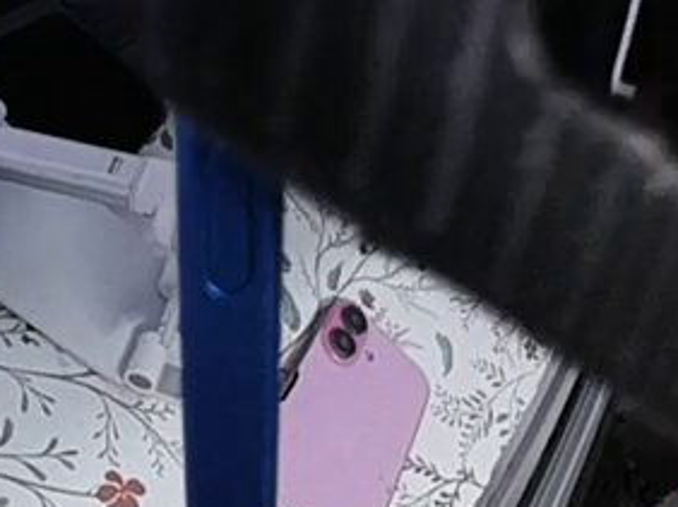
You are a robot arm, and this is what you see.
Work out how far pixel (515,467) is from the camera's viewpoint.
44.4 centimeters

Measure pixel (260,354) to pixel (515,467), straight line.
40.9 centimeters

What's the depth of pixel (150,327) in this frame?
30.0 centimeters

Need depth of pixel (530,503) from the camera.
43.6 centimeters

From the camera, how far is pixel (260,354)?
6.5 centimeters

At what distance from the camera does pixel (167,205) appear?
25.2 centimeters

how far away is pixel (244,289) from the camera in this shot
6.2 centimeters

